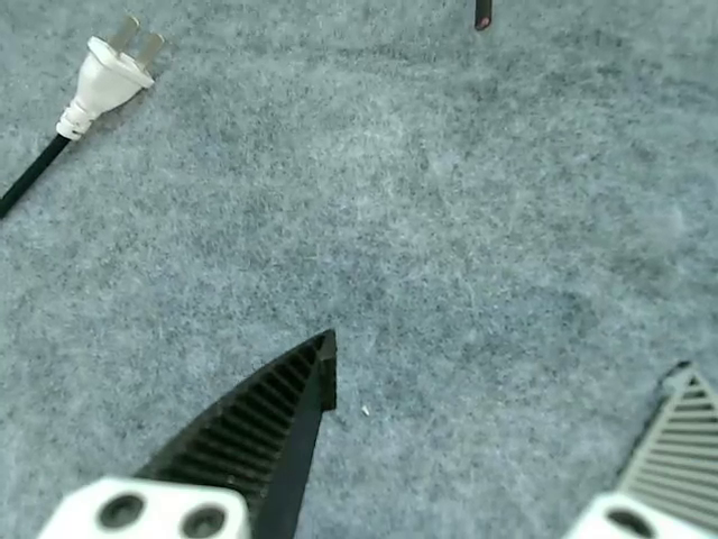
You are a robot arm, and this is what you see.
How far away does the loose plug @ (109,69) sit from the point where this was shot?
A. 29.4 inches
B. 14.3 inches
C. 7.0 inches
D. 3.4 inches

C.

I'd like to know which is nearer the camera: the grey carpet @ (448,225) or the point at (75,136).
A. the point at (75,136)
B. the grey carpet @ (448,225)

B.

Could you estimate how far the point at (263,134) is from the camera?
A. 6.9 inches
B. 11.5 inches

A.

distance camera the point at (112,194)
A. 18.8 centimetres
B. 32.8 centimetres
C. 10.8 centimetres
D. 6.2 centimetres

A.

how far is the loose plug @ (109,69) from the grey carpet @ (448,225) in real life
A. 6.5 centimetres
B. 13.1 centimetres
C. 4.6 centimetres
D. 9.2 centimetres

B.

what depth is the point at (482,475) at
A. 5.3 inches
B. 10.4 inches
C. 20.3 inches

A.

